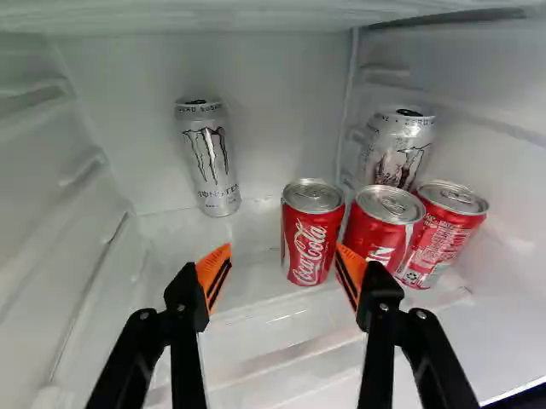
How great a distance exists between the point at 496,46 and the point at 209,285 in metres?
0.286

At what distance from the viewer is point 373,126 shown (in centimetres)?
20.5

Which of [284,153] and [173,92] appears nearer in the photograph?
[173,92]

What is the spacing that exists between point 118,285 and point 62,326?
0.285 ft

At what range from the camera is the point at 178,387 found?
8.1 cm

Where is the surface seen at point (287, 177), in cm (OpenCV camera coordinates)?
(1.0, -6.6, 37.4)

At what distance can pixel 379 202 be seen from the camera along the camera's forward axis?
17.1cm

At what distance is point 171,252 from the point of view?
0.375 metres

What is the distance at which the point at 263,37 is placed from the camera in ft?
0.842

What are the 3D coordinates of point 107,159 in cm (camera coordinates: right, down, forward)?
(-24.6, -7.7, 28.3)

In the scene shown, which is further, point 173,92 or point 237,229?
point 237,229

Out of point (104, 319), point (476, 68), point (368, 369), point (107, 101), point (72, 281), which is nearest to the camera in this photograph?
point (368, 369)

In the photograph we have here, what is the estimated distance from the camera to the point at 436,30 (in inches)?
7.58

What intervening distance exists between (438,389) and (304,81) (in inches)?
13.54

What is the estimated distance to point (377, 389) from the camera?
80 mm

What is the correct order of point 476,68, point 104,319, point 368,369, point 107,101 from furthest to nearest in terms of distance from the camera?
point 107,101
point 104,319
point 476,68
point 368,369

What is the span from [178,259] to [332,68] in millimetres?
413

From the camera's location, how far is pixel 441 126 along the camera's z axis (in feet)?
0.681

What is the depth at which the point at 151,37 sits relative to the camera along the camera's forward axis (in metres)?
0.229

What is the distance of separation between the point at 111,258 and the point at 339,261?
284 mm

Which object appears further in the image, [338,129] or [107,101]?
[338,129]

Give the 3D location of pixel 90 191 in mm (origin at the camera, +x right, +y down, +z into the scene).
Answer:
(-235, -28, 246)

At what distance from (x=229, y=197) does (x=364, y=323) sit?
0.239 metres
